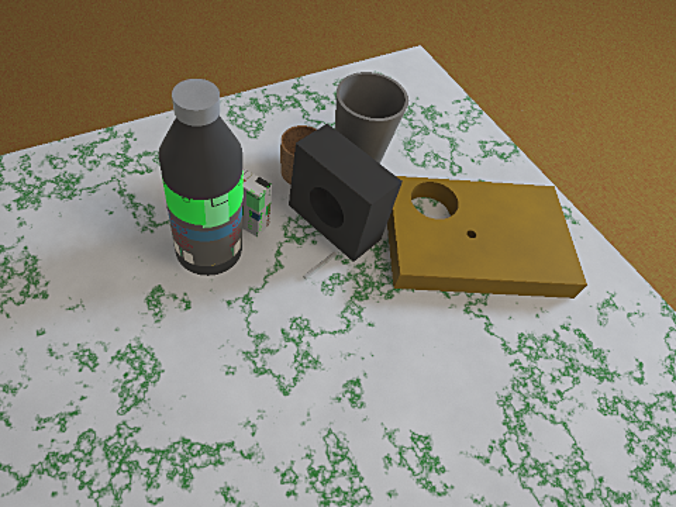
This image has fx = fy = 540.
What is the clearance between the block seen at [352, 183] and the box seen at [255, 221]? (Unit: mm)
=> 30mm
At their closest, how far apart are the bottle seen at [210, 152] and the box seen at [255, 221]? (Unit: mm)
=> 5mm
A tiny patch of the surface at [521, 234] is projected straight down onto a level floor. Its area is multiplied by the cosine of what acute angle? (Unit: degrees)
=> 0 deg
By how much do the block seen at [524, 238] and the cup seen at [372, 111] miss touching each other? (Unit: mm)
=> 17mm
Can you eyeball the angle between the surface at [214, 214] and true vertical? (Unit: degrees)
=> 0 deg
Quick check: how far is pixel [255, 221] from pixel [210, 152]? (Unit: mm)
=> 125mm
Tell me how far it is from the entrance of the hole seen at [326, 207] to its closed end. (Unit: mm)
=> 19mm
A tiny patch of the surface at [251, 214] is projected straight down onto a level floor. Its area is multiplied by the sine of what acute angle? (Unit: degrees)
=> 0 deg
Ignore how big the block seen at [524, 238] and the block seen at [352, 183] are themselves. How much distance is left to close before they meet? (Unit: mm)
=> 7mm
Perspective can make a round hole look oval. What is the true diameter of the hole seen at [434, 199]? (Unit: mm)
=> 45mm
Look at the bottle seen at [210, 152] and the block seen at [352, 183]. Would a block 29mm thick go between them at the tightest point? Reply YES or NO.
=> YES
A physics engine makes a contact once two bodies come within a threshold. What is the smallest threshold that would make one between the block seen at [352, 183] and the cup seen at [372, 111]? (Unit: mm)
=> 20mm
